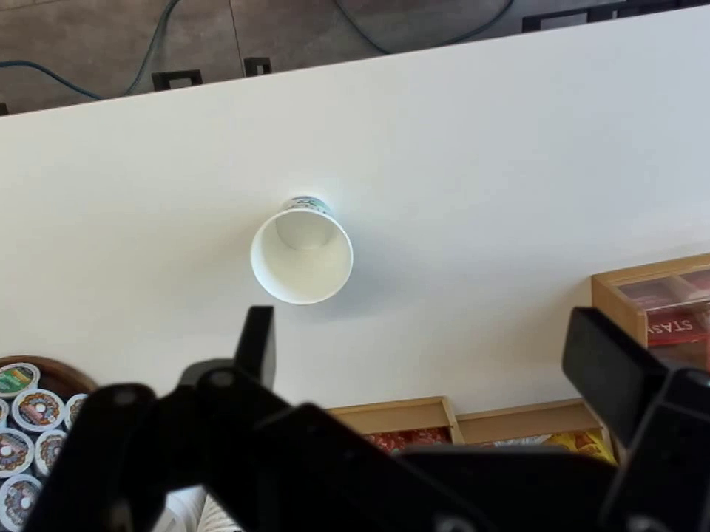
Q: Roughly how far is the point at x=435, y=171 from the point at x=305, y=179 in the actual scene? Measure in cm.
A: 13.3
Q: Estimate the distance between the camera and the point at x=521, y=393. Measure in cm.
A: 67.0
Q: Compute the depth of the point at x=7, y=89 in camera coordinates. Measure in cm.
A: 133.5
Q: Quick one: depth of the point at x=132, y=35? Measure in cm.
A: 131.6
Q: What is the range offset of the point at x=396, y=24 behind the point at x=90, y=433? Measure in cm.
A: 124.1
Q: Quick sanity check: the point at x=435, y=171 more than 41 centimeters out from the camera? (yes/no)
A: yes
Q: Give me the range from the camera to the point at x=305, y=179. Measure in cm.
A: 55.7
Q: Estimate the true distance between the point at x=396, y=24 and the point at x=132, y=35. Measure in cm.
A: 65.3
